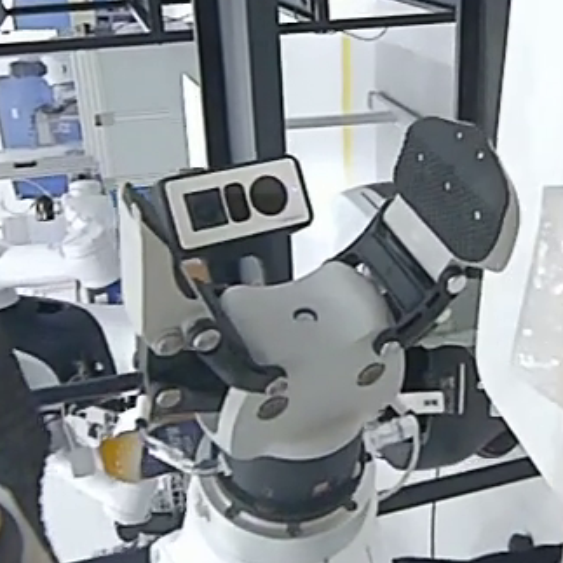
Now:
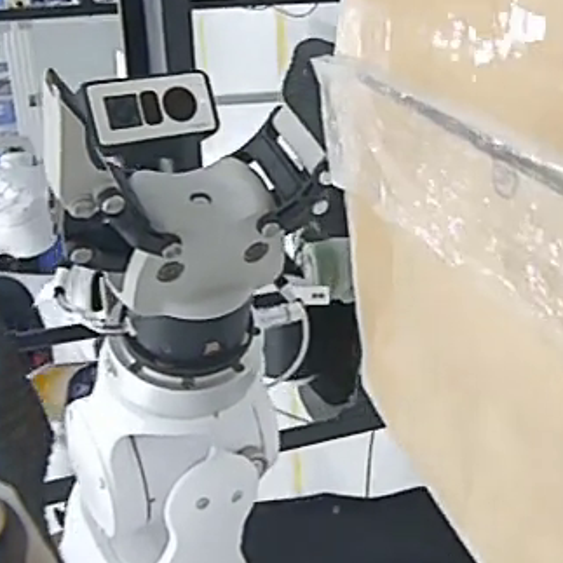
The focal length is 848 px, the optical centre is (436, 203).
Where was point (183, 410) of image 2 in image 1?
[289, 560]
